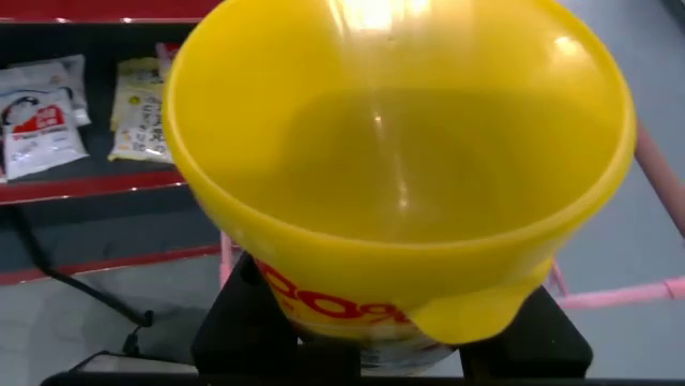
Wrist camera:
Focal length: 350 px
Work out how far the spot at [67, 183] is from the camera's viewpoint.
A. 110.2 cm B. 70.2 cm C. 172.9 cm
B

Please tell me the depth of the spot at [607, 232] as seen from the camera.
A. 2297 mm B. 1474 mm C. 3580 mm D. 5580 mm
B

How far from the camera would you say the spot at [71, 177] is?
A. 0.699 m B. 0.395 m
A

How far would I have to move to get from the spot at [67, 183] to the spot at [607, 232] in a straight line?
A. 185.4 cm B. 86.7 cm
A

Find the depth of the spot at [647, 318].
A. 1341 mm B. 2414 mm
A

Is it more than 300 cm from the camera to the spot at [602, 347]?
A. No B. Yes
A

